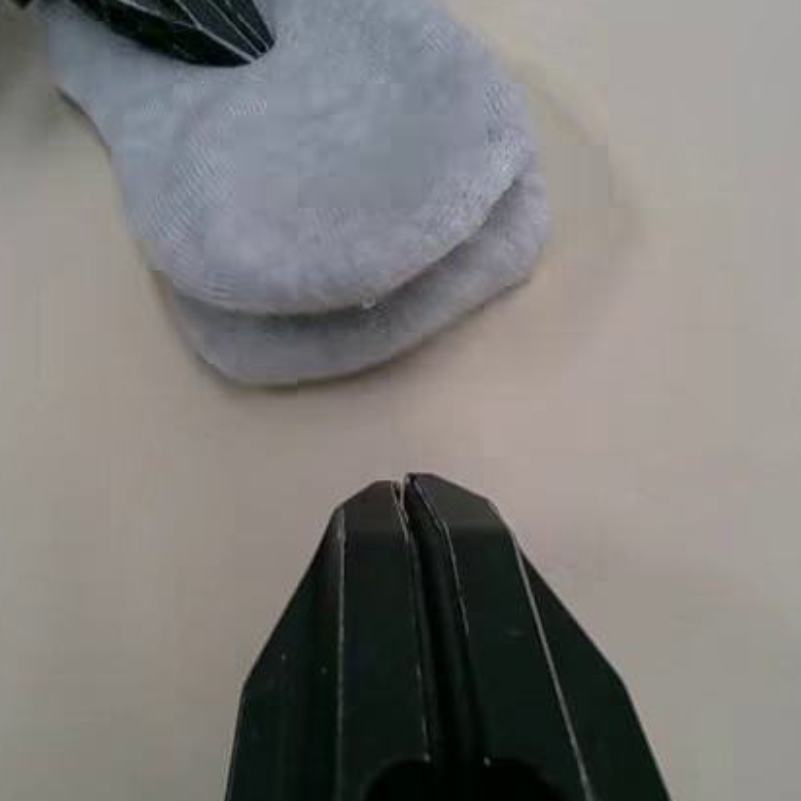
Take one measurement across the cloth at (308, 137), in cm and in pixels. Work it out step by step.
Physical size ~ 7.2 cm
Edges: (131, 225), (485, 51)
Size in pixels = sqrt((485 - 131)**2 + (225 - 51)**2) = 394 px
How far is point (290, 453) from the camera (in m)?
0.130
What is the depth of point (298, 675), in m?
0.063
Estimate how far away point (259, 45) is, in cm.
16.0
